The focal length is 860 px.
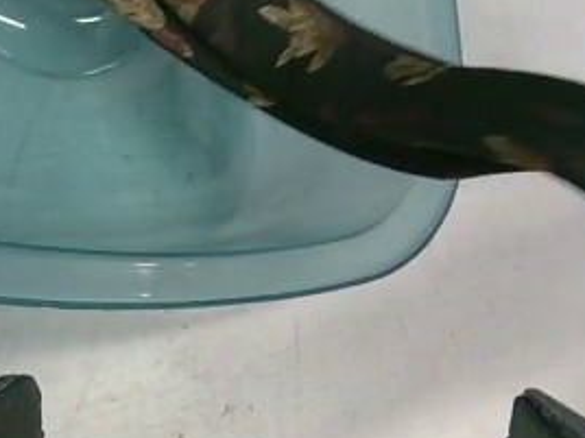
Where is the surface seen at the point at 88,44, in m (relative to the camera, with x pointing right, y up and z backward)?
(-0.073, 0.062, -0.315)

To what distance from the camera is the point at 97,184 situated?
30.8cm

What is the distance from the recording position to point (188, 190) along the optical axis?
1.094ft

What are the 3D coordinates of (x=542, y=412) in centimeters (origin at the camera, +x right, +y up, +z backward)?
(3.7, -2.9, -12.5)

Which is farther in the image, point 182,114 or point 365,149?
point 182,114

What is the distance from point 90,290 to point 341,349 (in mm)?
181

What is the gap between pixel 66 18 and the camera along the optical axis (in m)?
0.312

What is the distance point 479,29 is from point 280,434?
0.263 m

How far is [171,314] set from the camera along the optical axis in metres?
0.317

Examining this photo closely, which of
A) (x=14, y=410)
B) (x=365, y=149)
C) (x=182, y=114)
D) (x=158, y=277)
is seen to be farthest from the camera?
(x=182, y=114)

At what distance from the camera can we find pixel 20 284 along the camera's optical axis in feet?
0.655

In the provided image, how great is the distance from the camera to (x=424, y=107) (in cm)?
23.2

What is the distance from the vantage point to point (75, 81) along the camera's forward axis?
0.309 metres

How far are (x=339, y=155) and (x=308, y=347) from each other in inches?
3.54

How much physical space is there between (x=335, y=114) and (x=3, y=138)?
0.113 meters

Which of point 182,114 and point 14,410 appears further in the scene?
point 182,114

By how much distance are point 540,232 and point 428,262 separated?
4.09 inches

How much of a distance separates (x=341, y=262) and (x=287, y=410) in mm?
101

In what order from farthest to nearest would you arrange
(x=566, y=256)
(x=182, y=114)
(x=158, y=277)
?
1. (x=566, y=256)
2. (x=182, y=114)
3. (x=158, y=277)

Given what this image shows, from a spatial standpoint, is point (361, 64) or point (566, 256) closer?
point (361, 64)

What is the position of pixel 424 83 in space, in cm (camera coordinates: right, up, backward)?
(3.5, 3.6, -23.4)

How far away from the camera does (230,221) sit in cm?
34.5

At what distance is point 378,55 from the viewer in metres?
0.249
